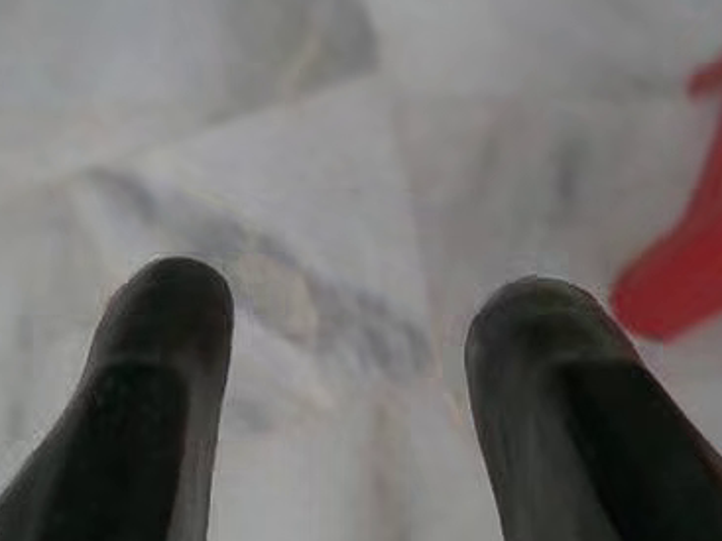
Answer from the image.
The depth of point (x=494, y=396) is 3.8 inches.
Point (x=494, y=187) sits 32.4 inches from the camera.
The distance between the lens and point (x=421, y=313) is 29.5 inches.
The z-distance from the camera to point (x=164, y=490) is 2.4 inches.
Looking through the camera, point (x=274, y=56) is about 33.7 inches away.
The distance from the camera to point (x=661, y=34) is 36.3 inches.
